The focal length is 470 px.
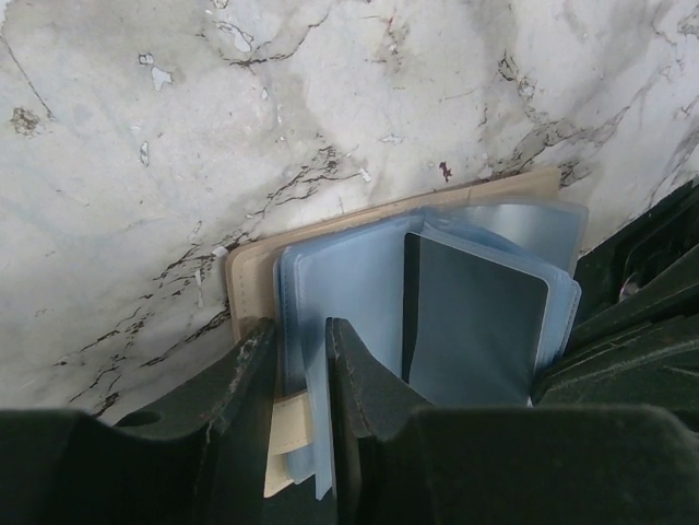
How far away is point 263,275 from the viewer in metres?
0.142

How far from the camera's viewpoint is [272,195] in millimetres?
140

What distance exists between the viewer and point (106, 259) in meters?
0.116

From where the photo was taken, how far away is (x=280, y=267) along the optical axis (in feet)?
0.461

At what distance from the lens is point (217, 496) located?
70mm

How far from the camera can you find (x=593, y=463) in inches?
1.29

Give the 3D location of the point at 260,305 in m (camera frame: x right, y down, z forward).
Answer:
(-0.028, 0.013, 0.145)

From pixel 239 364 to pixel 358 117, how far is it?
3.46 inches

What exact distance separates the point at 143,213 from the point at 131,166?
0.48 inches

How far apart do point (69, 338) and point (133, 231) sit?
0.032 meters

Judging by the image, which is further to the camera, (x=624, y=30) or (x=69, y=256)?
(x=624, y=30)

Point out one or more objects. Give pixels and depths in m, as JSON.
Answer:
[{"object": "tan folding card holder", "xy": [247, 277], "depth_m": 0.139}]

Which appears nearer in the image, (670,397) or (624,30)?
(670,397)

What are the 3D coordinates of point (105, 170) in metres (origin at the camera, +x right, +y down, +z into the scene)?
(-0.058, -0.022, 0.109)

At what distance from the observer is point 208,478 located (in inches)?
2.52

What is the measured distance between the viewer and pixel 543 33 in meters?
0.193

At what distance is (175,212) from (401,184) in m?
0.083

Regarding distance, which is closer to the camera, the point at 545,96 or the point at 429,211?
the point at 429,211
